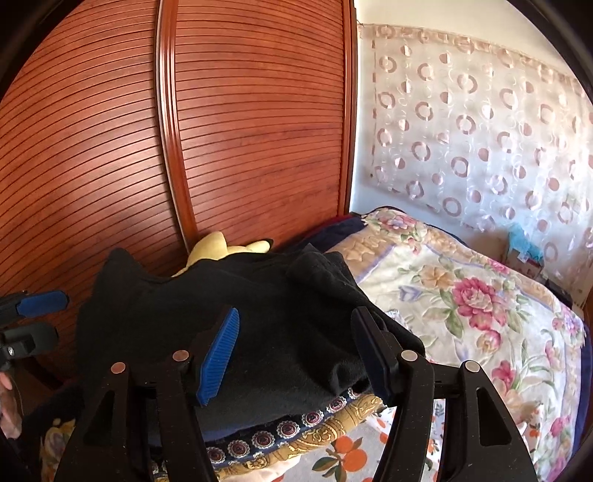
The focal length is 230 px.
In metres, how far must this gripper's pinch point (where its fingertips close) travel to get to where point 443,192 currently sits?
1.229

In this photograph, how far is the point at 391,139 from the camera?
1.113 meters

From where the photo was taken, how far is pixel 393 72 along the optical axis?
899 mm

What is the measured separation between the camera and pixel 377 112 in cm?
110.0

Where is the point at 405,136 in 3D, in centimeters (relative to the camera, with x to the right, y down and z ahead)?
(60.5, -62.6, 104.5)

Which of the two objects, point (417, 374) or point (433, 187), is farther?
point (433, 187)

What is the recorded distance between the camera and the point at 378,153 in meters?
1.213

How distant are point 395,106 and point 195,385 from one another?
1392mm

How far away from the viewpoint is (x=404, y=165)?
1.122 m

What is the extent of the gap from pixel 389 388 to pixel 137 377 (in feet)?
0.296

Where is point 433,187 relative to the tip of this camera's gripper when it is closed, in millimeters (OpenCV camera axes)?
(740, -377, 913)

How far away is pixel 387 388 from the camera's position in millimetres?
65

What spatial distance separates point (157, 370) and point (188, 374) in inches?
0.49

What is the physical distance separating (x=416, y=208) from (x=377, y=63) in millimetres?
896

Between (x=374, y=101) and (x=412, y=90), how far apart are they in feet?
0.832

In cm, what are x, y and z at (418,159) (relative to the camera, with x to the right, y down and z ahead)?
(67.0, -49.4, 104.2)

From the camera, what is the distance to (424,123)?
93.0 cm

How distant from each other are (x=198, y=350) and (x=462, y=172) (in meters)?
1.273

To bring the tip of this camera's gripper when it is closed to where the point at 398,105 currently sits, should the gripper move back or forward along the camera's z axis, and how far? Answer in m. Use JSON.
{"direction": "forward", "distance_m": 0.854}

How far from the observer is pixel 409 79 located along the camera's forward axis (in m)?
0.859

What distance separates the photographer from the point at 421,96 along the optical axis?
86.5 cm

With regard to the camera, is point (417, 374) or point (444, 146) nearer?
point (417, 374)

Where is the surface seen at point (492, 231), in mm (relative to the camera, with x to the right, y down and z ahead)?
(1015, -98, 852)
